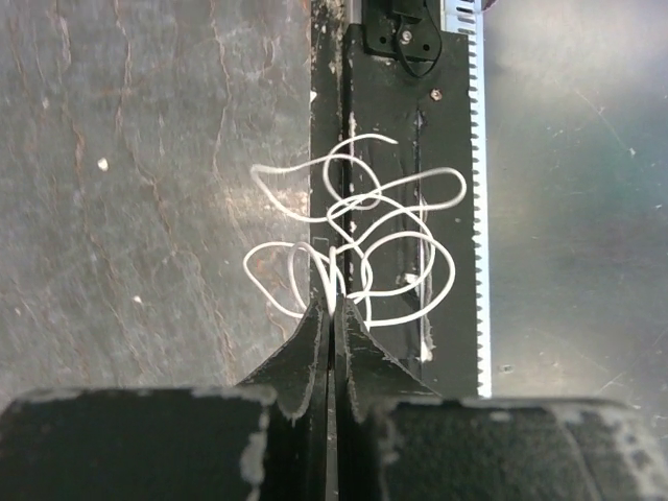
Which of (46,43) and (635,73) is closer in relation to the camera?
(46,43)

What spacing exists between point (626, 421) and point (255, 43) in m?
0.38

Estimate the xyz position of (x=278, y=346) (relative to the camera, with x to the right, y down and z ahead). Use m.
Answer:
(-0.042, 0.072, 0.342)

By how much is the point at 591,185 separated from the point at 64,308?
46.3 centimetres

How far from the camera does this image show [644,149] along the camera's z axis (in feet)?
1.49

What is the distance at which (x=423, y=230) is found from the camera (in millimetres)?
378

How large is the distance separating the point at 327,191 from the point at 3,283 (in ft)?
0.77

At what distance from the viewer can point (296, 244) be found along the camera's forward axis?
0.35 metres

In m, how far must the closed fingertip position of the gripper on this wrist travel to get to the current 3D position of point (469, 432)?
0.12

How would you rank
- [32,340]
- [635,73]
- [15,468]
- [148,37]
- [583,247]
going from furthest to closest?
[635,73], [583,247], [148,37], [32,340], [15,468]

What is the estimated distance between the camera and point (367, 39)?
0.37m

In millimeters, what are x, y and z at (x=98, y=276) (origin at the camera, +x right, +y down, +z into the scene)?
(-163, 18, 311)

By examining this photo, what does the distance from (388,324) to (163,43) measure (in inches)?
10.91

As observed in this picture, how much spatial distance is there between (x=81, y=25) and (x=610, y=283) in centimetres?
49.9

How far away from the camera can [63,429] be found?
3.2 cm

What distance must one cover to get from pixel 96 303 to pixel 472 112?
1.122 ft

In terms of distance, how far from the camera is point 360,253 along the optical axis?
1.196 feet

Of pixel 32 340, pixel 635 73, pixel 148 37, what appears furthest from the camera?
pixel 635 73

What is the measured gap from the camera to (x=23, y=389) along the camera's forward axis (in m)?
0.29

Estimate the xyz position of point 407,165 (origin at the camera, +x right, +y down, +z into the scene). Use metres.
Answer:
(0.062, -0.072, 0.381)

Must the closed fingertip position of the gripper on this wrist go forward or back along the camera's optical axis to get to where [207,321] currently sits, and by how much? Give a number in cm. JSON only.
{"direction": "forward", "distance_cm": 18.0}

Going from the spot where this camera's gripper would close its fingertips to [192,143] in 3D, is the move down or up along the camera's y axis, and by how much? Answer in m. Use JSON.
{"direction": "up", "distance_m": 0.100}

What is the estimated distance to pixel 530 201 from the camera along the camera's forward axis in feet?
1.35

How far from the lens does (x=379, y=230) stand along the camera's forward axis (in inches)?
14.57

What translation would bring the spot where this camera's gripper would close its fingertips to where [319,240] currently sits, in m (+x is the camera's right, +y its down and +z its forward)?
(-0.011, -0.028, 0.209)

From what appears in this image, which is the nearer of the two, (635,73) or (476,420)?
(476,420)

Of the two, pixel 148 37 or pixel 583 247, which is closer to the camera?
pixel 148 37
